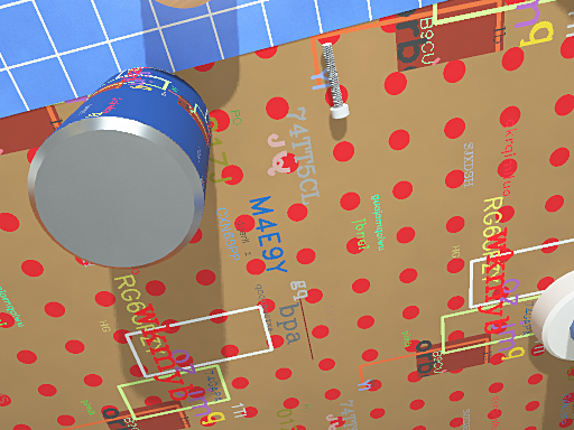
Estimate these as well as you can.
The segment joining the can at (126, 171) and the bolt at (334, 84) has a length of 15 cm.
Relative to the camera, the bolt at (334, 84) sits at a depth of 29 cm.
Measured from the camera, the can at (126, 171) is 20 cm away.
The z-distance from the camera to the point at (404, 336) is 41 cm.
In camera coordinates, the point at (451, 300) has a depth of 40 cm.
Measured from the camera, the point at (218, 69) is 29 cm away.
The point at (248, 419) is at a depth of 44 cm.
